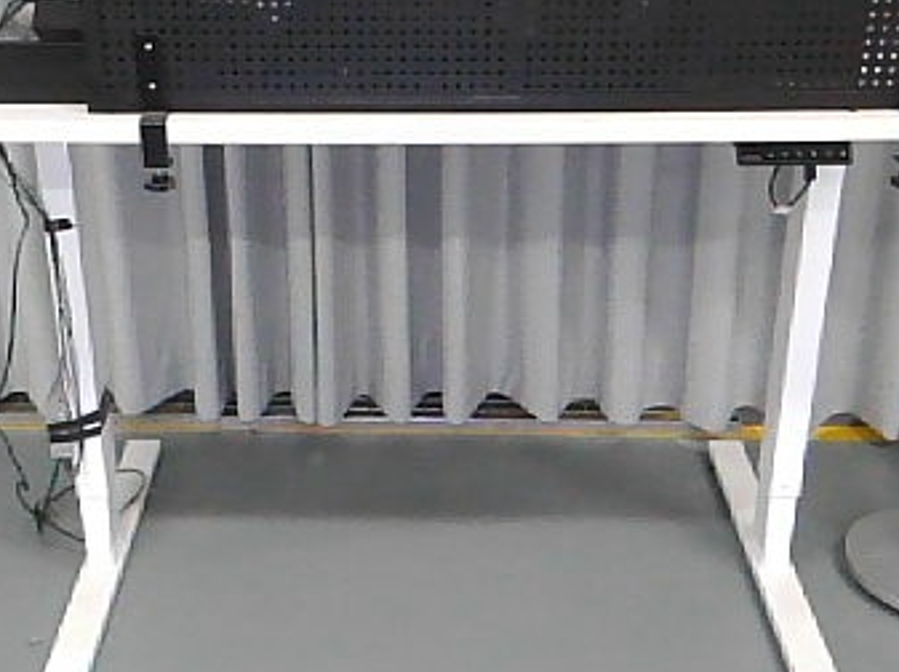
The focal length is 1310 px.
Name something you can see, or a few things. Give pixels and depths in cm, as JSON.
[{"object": "black power cables", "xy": [70, 406], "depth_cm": 190.9}]
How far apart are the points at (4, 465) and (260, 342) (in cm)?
51.7
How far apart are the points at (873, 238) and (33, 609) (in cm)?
156.0
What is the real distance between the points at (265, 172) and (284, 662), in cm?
86.0
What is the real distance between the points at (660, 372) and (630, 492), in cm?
26.2
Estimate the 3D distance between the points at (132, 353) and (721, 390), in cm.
106.6
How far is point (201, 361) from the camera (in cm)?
242.5
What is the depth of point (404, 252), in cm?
230.3
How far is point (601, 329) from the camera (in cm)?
240.1
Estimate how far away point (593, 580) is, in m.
2.064
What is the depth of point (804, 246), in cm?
182.9
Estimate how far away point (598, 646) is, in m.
1.958
